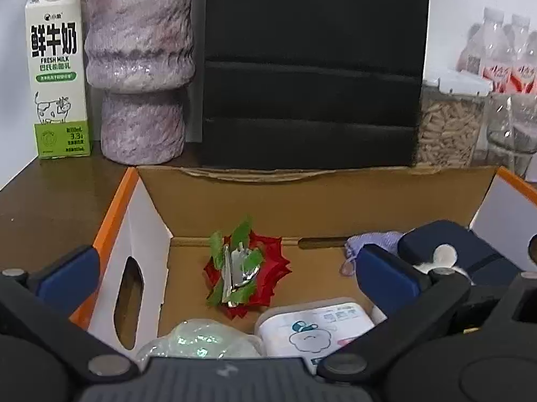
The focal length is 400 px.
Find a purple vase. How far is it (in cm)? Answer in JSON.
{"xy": [140, 32], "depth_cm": 41.6}
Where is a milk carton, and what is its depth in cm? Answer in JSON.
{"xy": [53, 10], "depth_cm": 43.6}
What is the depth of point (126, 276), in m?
0.218
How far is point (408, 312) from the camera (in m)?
0.075
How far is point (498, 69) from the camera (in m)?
0.477
